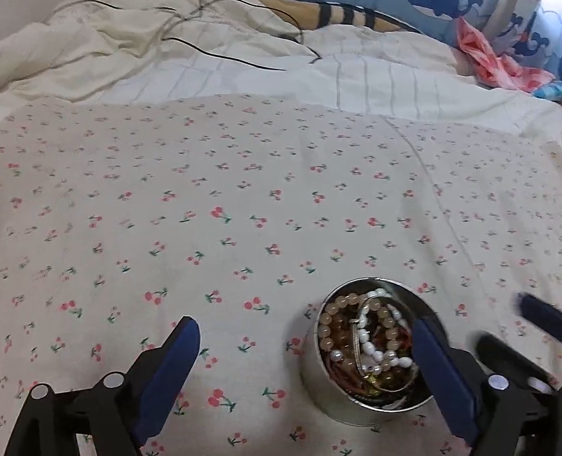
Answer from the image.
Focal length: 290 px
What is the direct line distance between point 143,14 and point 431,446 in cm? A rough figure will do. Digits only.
83

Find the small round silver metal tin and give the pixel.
355,407

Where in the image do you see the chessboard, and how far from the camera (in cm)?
Not in the image.

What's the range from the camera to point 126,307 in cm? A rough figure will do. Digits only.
19

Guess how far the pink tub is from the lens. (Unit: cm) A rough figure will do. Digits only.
No pink tub in this image.

